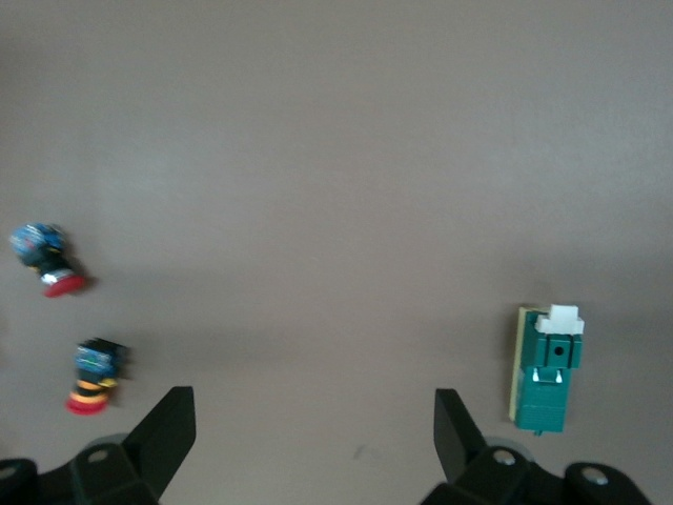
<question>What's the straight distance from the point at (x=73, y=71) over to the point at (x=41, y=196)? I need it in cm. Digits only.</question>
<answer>13.9</answer>
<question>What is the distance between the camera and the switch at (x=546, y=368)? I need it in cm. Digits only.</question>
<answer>39.1</answer>
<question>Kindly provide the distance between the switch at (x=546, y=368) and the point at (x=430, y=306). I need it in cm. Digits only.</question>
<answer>12.4</answer>
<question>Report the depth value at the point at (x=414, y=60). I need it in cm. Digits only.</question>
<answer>40.5</answer>
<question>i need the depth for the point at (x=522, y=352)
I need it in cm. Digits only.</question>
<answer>40.6</answer>
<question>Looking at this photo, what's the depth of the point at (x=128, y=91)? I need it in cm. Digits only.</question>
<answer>42.7</answer>
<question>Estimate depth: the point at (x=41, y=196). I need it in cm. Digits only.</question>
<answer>44.5</answer>
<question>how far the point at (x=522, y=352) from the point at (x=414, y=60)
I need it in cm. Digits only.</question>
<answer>31.1</answer>
